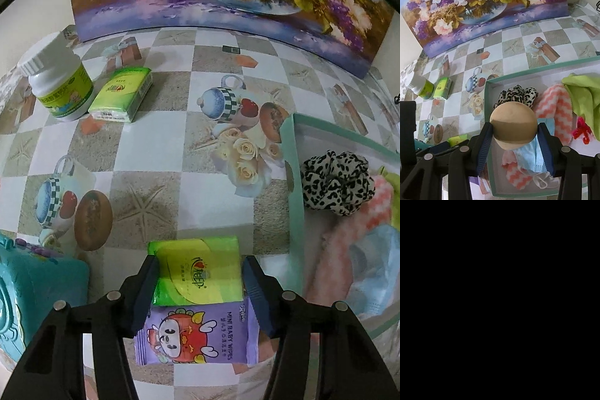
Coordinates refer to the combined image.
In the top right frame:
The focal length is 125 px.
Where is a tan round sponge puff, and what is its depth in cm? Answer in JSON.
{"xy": [514, 125], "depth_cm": 11.4}
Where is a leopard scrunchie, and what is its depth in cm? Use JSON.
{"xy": [517, 94], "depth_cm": 21.6}
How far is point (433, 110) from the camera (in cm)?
32.1
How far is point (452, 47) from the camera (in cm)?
43.7
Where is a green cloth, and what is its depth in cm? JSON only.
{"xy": [592, 100], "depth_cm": 19.3}
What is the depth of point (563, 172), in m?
0.06
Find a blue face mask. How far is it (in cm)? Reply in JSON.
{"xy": [529, 160], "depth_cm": 16.7}
